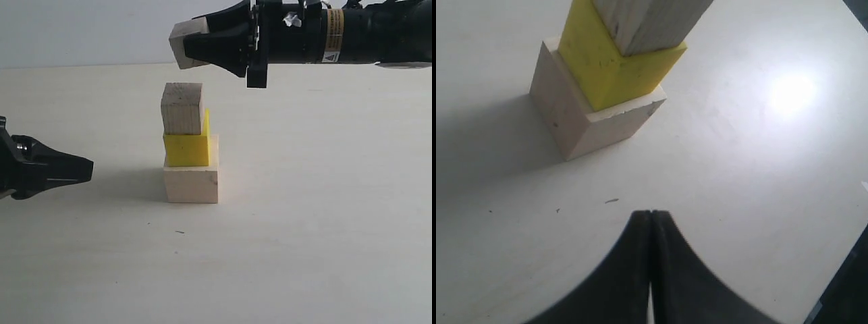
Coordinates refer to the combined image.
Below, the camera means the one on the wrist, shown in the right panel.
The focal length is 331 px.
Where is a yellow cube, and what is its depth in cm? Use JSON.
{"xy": [615, 64], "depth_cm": 21.1}
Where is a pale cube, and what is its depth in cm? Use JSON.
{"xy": [607, 130], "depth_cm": 28.6}
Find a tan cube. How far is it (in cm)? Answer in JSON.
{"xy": [648, 23], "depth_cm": 18.8}
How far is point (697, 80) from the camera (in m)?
0.44
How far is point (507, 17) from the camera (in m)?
0.35
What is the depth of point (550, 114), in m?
0.30
